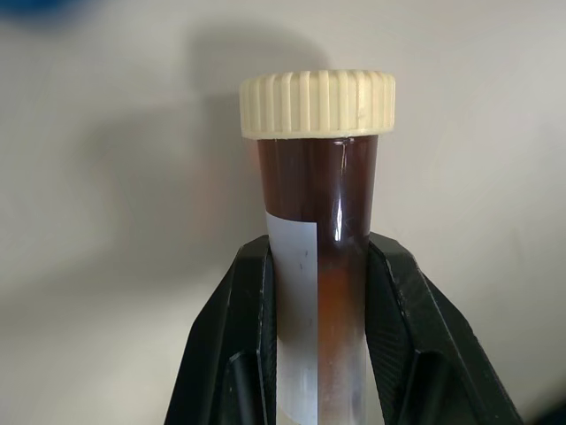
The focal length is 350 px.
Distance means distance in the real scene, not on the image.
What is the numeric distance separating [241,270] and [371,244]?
32mm

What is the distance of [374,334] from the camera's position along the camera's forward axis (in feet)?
0.263

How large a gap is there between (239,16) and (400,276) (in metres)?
0.075

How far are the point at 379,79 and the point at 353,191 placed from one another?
0.077 ft

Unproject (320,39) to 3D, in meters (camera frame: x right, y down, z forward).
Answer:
(0.010, -0.047, 0.094)

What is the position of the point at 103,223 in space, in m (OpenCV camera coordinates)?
(-0.051, 0.003, 0.099)

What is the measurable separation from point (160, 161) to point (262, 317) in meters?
0.054

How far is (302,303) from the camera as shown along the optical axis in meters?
0.081

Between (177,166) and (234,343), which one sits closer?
(234,343)

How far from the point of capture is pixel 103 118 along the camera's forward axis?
0.090 metres

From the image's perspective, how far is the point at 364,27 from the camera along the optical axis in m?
0.094

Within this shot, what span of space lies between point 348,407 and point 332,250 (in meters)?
0.047

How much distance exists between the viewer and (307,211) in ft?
0.243

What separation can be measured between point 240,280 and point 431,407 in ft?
0.138

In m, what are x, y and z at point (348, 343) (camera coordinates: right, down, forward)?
(0.016, 0.032, 0.086)

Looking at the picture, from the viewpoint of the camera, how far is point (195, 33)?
0.089 metres

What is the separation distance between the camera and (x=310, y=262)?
7.7cm

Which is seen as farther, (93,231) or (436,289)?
(93,231)

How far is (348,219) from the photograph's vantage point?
7.5cm

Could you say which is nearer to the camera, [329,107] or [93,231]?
[329,107]

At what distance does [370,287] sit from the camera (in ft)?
0.271
